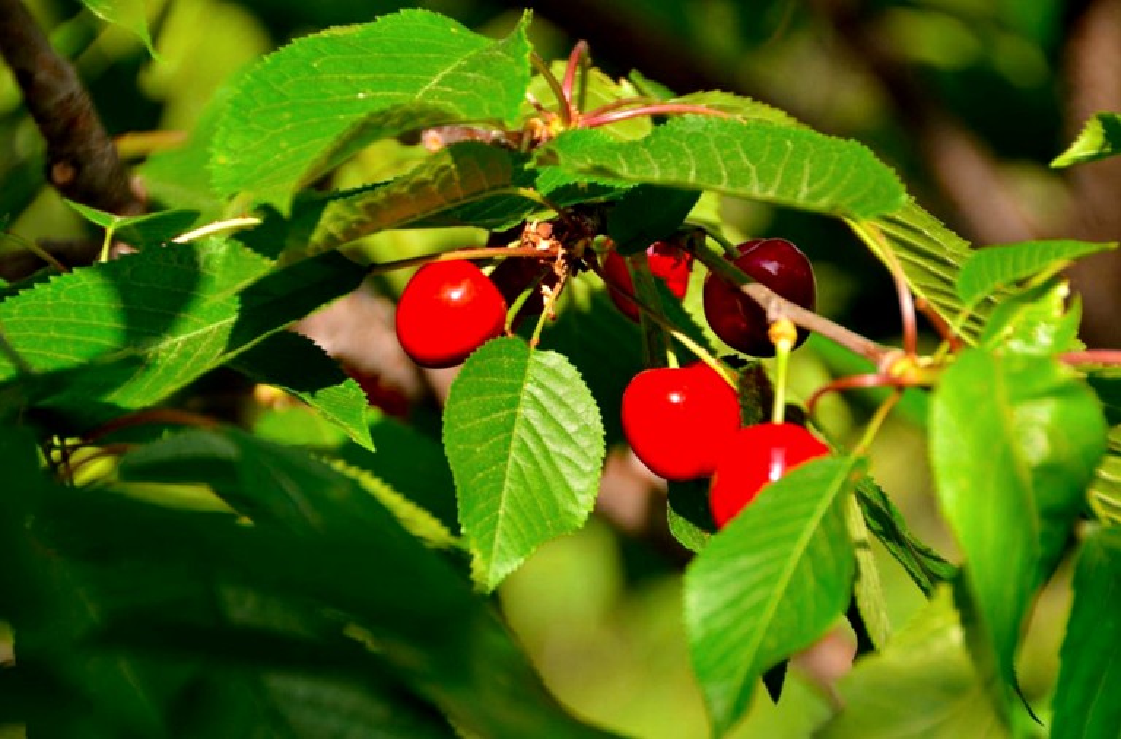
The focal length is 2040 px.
<question>For my lab report, what is the width of the red cherry @ 679,419 in mm? Number only.</question>
<answer>20</answer>
<question>Can you tell how far the green foliage @ 769,583 is from the camera in mm? Number only.</question>
<answer>300</answer>
<question>How far is the green foliage @ 769,583 from the green leaf @ 739,162 in mm? Number only.</question>
<answer>68</answer>
